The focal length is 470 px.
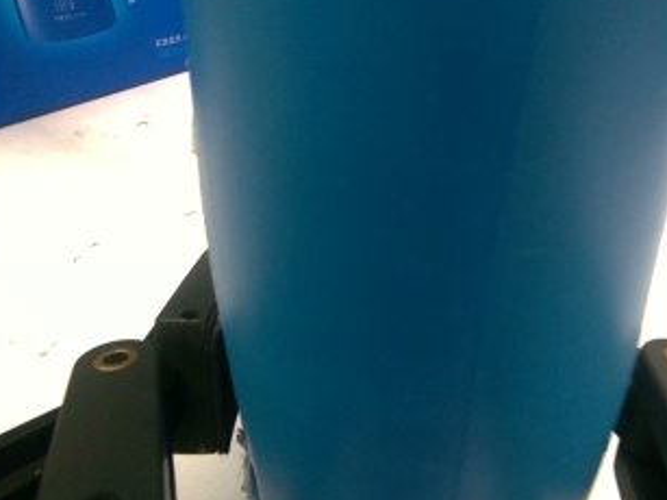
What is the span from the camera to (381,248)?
0.160 ft

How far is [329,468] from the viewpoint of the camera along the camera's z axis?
6.5cm

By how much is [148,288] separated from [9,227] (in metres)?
0.098

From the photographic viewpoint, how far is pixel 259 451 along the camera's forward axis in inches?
2.84

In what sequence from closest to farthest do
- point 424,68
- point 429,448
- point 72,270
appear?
1. point 424,68
2. point 429,448
3. point 72,270

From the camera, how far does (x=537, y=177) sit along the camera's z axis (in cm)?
4.4

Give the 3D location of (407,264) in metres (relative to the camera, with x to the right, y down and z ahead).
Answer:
(0.008, 0.001, 0.049)

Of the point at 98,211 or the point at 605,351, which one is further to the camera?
the point at 98,211

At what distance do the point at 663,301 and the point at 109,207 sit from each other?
25.5 centimetres

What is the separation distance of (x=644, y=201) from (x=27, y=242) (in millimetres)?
251

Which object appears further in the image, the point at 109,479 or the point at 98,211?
the point at 98,211

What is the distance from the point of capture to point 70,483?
0.176ft

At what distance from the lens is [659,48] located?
4.1 cm

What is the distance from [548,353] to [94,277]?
0.195m

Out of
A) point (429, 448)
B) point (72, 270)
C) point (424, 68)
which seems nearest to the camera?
point (424, 68)

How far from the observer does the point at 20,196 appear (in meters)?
0.258

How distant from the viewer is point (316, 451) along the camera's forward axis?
0.211 ft

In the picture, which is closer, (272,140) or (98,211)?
(272,140)

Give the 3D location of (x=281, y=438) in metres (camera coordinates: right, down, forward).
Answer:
(-0.007, 0.027, 0.067)

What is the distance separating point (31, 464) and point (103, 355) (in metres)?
0.017

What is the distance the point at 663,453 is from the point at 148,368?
74 millimetres

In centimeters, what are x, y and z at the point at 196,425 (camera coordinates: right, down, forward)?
(-2.3, 3.0, 8.0)

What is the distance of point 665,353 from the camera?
0.247 feet
